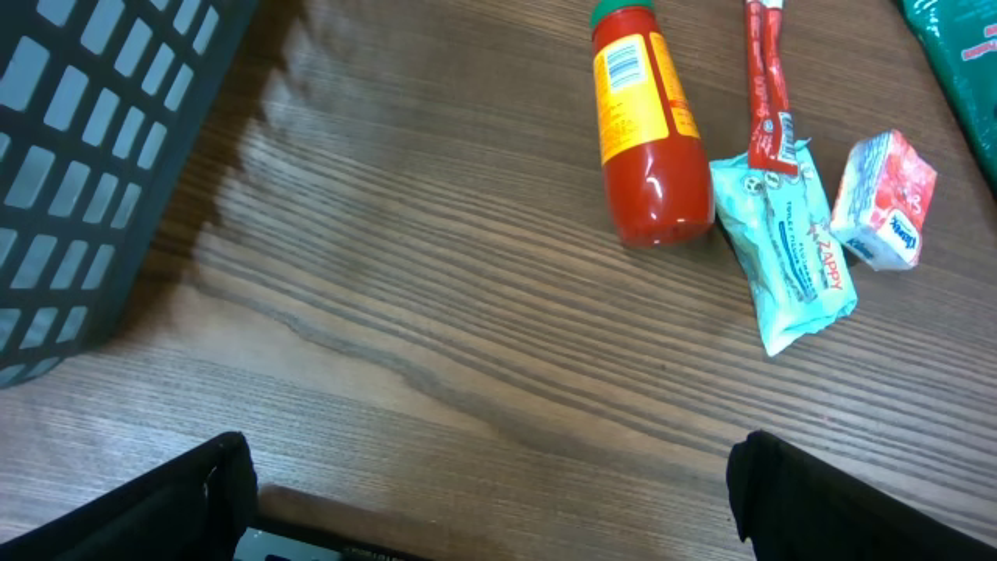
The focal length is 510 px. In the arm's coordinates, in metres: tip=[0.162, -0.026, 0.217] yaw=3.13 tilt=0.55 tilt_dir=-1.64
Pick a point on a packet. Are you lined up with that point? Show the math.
Packet: pixel (888, 179)
Where the gripper would land: (483, 366)
Gap right in the picture: about 0.246 m
Gap up in the picture: about 0.118 m
Picture right, in the arm's axes = (cos(yaw), sin(yaw)) = (cos(3.13), sin(3.13)) = (-1.000, 0.012)
Picture up, in the arm's axes = (-sin(yaw), cos(yaw)) = (-0.012, -1.000)
Move = gap right * picture right + gap up * picture up = 0.246 * (-1.000, 0.012) + 0.118 * (-0.012, -1.000) = (-0.247, -0.115) m
Goal = tip + move = (0.162, -0.026) + (-0.247, -0.115) = (-0.085, -0.141) m
Length of the move = sqrt((-0.247)^2 + (-0.115)^2) = 0.272 m
Lined up (within 0.02 m)? 0.272 >= 0.02, so no
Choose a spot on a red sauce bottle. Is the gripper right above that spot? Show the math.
Red sauce bottle: pixel (656, 165)
Where the gripper would land: (483, 366)
Gap right in the picture: about 0.096 m
Gap up in the picture: about 0.117 m
Picture right, in the arm's axes = (cos(yaw), sin(yaw)) = (cos(3.13), sin(3.13)) = (-1.000, 0.012)
Picture up, in the arm's axes = (-sin(yaw), cos(yaw)) = (-0.012, -1.000)
Move = gap right * picture right + gap up * picture up = 0.096 * (-1.000, 0.012) + 0.117 * (-0.012, -1.000) = (-0.097, -0.116) m
Goal = tip + move = (0.162, -0.026) + (-0.097, -0.116) = (0.065, -0.142) m
Length of the move = sqrt((-0.097)^2 + (-0.116)^2) = 0.151 m
Lined up (within 0.02 m)? 0.151 >= 0.02, so no
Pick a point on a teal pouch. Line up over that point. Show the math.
Teal pouch: pixel (773, 211)
Where the gripper would land: (483, 366)
Gap right in the picture: about 0.179 m
Gap up in the picture: about 0.099 m
Picture right, in the arm's axes = (cos(yaw), sin(yaw)) = (cos(3.13), sin(3.13)) = (-1.000, 0.012)
Picture up, in the arm's axes = (-sin(yaw), cos(yaw)) = (-0.012, -1.000)
Move = gap right * picture right + gap up * picture up = 0.179 * (-1.000, 0.012) + 0.099 * (-0.012, -1.000) = (-0.180, -0.097) m
Goal = tip + move = (0.162, -0.026) + (-0.180, -0.097) = (-0.018, -0.123) m
Length of the move = sqrt((-0.180)^2 + (-0.097)^2) = 0.204 m
Lined up before moving (within 0.02 m)? 0.204 >= 0.02, so no
